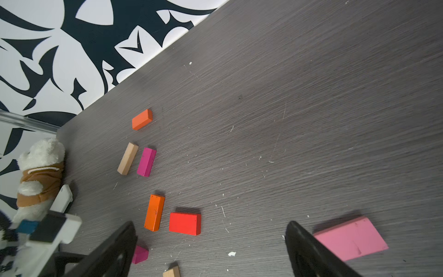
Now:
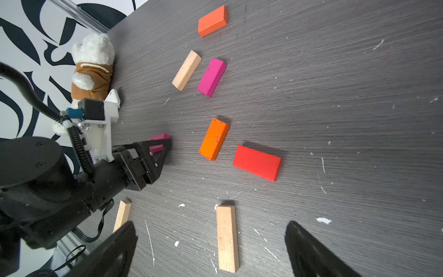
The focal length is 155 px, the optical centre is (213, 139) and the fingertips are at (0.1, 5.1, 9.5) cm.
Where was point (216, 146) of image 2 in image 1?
[156, 217]
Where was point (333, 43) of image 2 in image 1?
[212, 129]
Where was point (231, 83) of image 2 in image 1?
[161, 163]
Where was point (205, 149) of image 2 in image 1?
[148, 223]
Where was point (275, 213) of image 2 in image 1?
[205, 260]
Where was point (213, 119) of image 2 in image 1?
[151, 196]
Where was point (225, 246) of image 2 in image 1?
out of view
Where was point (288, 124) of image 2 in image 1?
[199, 187]
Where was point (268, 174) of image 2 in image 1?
[192, 231]
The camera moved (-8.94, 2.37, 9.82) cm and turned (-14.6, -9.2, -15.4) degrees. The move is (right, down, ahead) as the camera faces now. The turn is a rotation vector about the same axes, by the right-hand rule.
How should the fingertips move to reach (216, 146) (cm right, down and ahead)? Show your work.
Same point in image 1: (156, 217)
Lens distortion: small
Corrected for the turn = (156, 217) rotated by (14.6, 9.2, 15.4) degrees = (175, 158)
Parallax in x = 175 - 216 = -41 px
Pixels from centre = 175 - 213 = -38 px
Depth = (focal length * move right - pixels from centre * move ahead) / parallax = (155 * (-8.94) - (-38) * 9.82) / (-41) = (-1385.7 - (-373.16)) / (-41) = -1012.54 / (-41) = 24.7 cm
Right of the camera = (x - centre x) * depth / focal length = (216 - 213) * 24.7 / 155 = 0.5 cm
Down from the camera = (y - centre y) * depth / focal length = (146 - 139) * 24.7 / 155 = 1.1 cm
Offset = (right, down, depth) - fingertips = (0.5, 1.1, 24.7) - (0.1, 5.1, 9.5) = (0.4, -4.0, 15.2) cm
Between the fingers? no
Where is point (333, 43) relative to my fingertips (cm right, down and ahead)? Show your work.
Same point in image 1: (212, 129)
Lens distortion: small
Corrected for the turn = (212, 129) rotated by (14.6, 9.2, 15.4) degrees = (246, 91)
Parallax in x = 246 - 333 = -87 px
Pixels from centre = 246 - 213 = 33 px
Depth = (focal length * move right - pixels from centre * move ahead) / parallax = (155 * (-8.94) - 33 * 9.82) / (-87) = (-1385.7 - 324.06) / (-87) = -1709.76 / (-87) = 19.7 cm
Right of the camera: about 15.3 cm
Down from the camera: about -11.4 cm
Offset = (right, down, depth) - fingertips = (15.3, -11.4, 19.7) - (0.1, 5.1, 9.5) = (15.2, -16.5, 10.2) cm
Between the fingers? no
